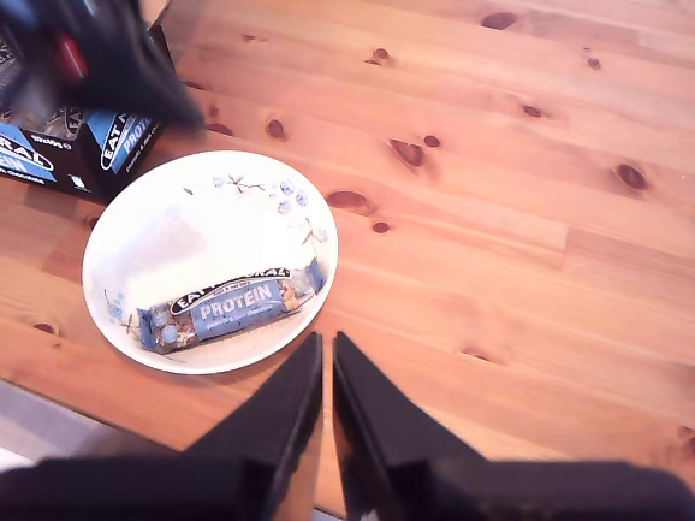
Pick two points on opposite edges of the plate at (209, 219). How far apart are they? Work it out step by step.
Physical size ~ 19.3 cm
Edge pixels: (83, 262), (336, 262)
Size in the image = 336 - 83 = 253 px
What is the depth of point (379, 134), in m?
0.526
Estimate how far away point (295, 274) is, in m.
0.416
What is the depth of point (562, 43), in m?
0.589
